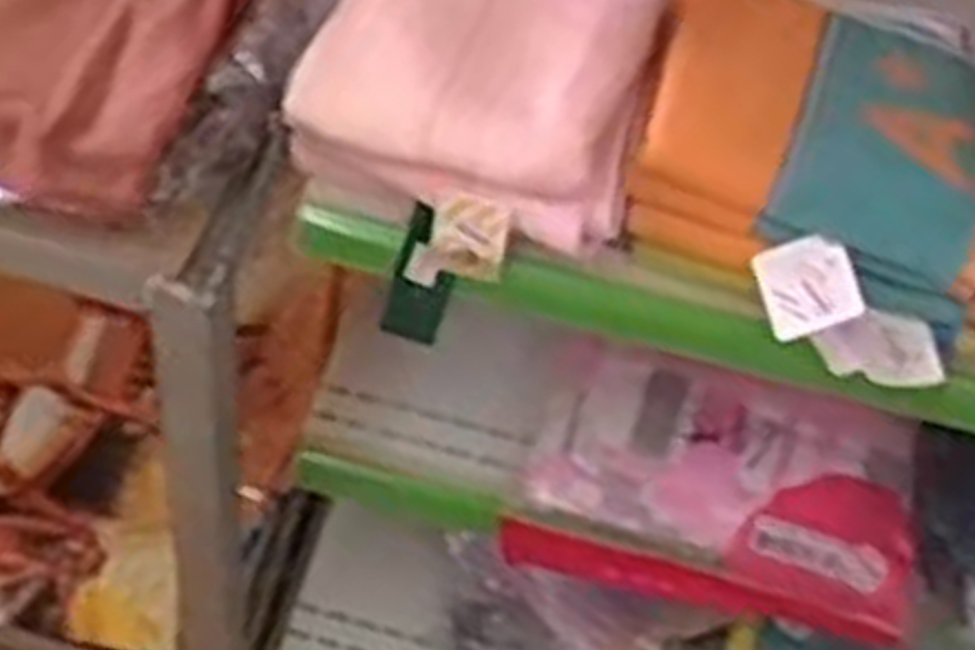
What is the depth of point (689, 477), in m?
1.135
